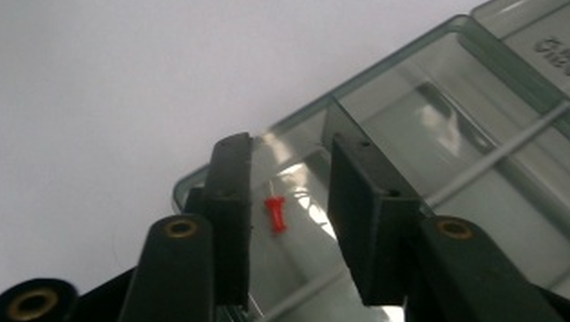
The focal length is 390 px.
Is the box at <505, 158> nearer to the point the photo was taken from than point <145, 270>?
nope

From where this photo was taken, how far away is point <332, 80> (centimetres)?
19.0 centimetres

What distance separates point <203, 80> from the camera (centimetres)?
18.9 centimetres

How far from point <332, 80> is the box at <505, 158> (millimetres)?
82 millimetres

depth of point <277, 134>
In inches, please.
5.4 inches

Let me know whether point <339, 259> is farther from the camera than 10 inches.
nope

